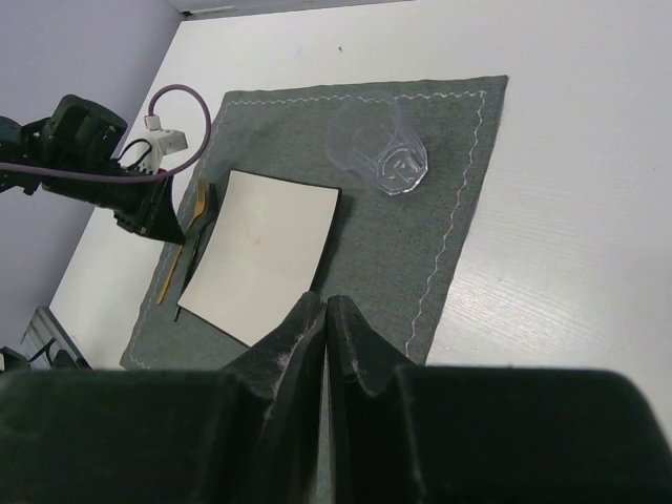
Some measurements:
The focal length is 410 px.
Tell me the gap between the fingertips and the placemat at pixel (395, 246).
29.8 cm

